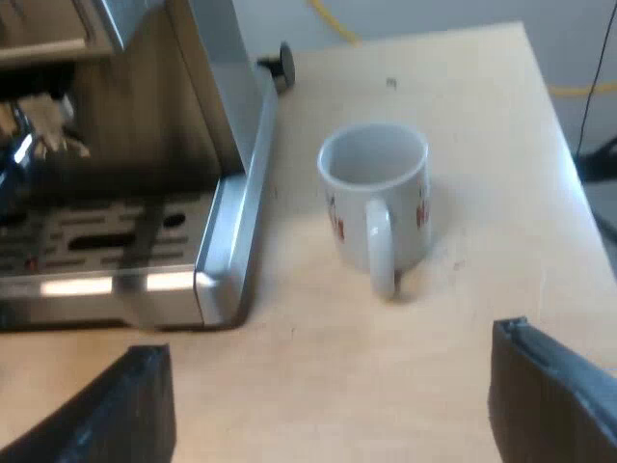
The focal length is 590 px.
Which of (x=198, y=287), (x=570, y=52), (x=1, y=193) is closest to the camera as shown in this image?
(x=1, y=193)

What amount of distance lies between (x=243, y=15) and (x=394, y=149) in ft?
2.564

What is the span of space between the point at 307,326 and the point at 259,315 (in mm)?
41

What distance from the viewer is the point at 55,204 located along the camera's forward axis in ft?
1.700

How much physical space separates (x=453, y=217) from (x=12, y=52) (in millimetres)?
346

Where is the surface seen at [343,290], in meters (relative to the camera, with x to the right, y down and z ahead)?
(0.021, 0.039, 0.468)

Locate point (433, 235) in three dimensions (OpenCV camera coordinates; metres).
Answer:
(0.097, -0.006, 0.493)

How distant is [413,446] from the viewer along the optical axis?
371 mm

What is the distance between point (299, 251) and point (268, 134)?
0.461ft

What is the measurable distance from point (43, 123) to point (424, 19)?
844 mm

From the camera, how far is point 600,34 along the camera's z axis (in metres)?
1.046

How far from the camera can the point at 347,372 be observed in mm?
415

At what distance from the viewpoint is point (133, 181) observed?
521 millimetres

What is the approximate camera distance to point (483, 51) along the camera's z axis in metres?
0.687

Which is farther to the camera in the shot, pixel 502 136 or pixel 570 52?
pixel 570 52

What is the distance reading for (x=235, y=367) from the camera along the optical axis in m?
0.434

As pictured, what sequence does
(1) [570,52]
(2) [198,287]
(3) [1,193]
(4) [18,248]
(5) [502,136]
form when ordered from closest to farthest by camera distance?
(3) [1,193], (2) [198,287], (4) [18,248], (5) [502,136], (1) [570,52]

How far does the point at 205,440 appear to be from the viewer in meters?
0.397

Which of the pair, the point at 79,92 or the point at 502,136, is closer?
the point at 79,92

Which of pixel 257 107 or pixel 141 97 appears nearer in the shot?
pixel 141 97

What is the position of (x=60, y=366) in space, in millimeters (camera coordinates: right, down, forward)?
(-200, 96, 462)

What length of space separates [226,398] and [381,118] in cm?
34.7

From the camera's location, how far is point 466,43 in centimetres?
70.6
